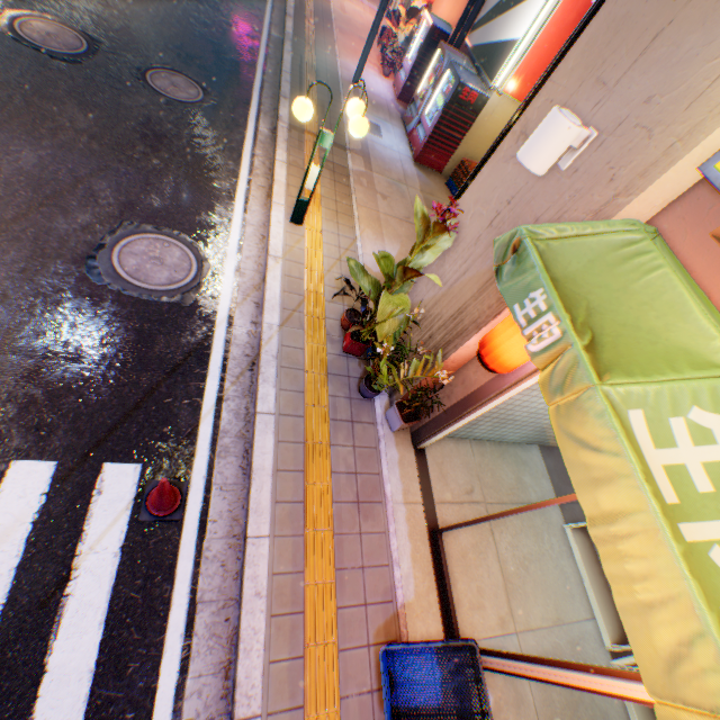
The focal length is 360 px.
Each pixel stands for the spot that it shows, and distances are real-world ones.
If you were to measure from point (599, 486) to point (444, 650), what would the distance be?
289 cm

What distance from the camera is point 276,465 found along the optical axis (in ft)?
13.7

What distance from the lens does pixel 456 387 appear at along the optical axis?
4.43m

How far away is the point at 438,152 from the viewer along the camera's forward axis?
380 inches

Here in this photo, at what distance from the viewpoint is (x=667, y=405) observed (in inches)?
72.6

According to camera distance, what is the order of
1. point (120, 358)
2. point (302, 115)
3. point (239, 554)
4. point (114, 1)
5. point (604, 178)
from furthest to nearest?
point (114, 1), point (302, 115), point (120, 358), point (239, 554), point (604, 178)

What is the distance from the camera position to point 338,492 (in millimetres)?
4320

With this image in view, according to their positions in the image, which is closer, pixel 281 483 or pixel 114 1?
pixel 281 483

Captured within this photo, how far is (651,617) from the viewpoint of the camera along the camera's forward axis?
4.90 ft

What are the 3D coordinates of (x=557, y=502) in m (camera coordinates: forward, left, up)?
(3.09, -1.69, -1.22)

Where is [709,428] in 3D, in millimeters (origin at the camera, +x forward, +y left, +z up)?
(1823, -1769, -345)

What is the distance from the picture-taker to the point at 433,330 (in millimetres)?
4562

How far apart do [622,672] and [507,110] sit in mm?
10662

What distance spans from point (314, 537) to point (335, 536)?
25 cm

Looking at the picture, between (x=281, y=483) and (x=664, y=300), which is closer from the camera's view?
(x=664, y=300)

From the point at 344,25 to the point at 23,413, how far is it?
16.7 m

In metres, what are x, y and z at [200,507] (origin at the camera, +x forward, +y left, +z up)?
(3.83, 1.69, -1.57)

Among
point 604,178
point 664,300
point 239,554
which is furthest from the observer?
point 239,554

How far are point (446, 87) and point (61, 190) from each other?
8873 mm

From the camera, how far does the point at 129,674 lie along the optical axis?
9.87ft

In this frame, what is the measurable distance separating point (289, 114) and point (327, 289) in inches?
209

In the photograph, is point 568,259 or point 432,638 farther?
point 432,638

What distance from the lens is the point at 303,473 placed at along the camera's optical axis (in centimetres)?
426
